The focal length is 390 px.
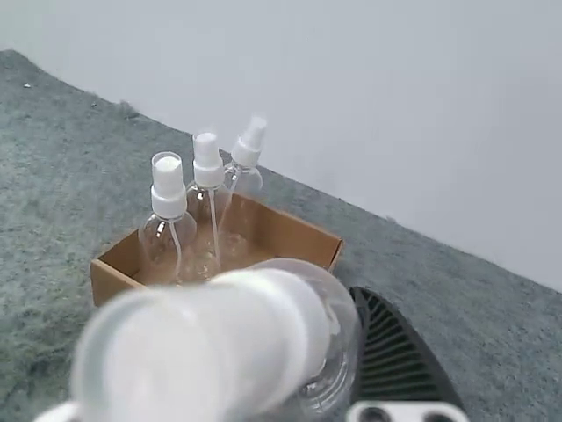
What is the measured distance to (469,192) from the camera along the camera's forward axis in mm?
446

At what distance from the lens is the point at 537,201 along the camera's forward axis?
42.0 cm

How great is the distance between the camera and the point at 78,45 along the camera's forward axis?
1.835 ft

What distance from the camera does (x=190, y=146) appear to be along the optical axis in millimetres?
538

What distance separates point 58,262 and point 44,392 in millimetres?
120

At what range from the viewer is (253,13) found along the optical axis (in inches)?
17.34

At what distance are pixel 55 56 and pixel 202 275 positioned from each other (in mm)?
451

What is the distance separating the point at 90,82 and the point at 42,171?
20.9cm

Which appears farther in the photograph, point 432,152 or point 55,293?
point 432,152

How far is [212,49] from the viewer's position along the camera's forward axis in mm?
481

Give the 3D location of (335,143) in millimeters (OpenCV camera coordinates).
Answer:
(56, -83, 481)

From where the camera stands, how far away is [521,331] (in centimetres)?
40.0

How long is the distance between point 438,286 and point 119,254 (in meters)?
0.318

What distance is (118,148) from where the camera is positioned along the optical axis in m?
0.501

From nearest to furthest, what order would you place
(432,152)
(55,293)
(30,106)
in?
(55,293)
(432,152)
(30,106)

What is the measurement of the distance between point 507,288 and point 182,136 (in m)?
0.452

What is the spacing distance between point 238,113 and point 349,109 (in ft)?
0.483

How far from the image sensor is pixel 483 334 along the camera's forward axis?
0.385 metres

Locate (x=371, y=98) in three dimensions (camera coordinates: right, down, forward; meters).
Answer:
(0.091, -0.124, 0.438)

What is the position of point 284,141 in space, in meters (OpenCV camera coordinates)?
(-0.006, -0.090, 0.506)

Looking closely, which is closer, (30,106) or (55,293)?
(55,293)

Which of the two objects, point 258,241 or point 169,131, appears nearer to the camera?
point 258,241

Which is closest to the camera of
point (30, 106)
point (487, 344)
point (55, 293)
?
point (55, 293)
